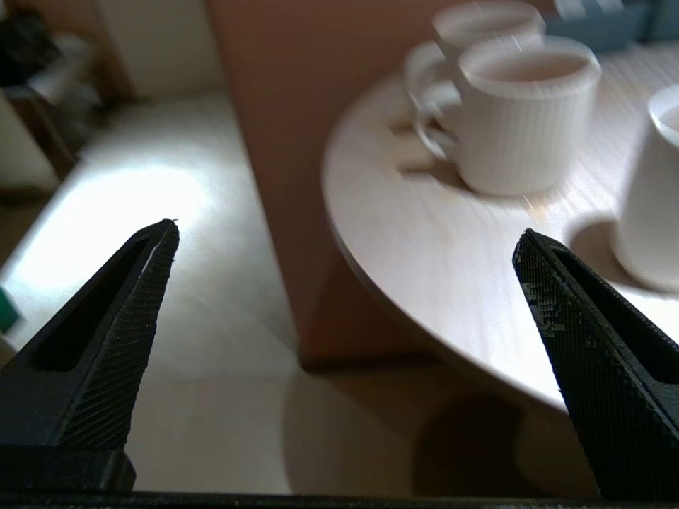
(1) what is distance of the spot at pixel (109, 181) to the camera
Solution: About 2041 mm.
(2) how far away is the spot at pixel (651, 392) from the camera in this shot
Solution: Close to 89 mm.
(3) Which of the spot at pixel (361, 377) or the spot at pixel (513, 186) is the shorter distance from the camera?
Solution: That would be the spot at pixel (513, 186).
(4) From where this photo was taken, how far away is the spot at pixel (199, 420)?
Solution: Roughly 1083 mm.
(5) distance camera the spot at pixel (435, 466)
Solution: Roughly 930 mm from the viewpoint.
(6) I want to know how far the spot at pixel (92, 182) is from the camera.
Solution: Maybe 2071 mm.
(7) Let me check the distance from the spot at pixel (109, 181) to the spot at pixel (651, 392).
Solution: About 2281 mm.
